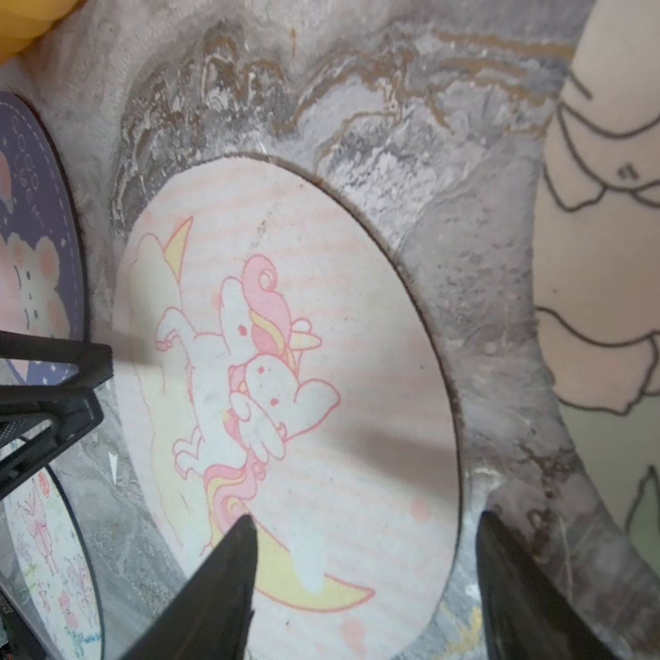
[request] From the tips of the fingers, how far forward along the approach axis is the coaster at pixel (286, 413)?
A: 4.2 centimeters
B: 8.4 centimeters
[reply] A
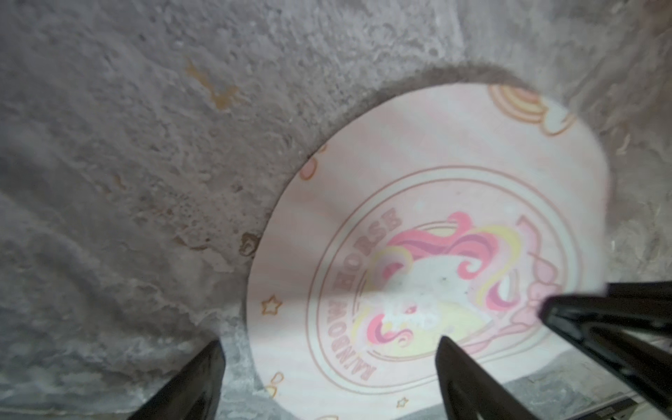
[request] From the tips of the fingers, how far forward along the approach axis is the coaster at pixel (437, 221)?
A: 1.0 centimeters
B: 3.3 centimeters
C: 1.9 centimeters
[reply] B
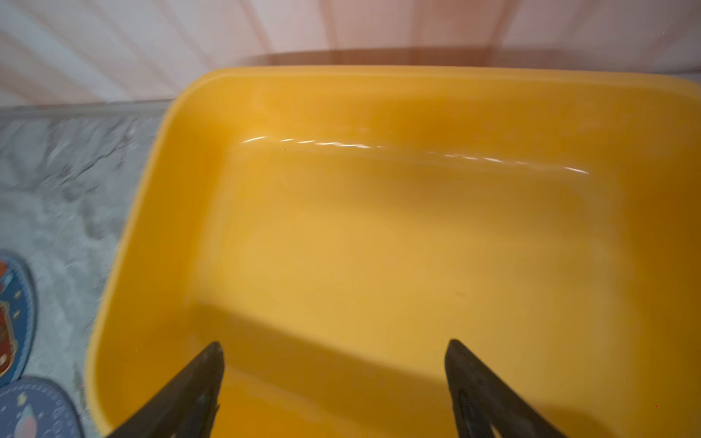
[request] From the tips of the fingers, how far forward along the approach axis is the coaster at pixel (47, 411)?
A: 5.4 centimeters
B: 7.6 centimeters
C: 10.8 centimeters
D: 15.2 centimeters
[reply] B
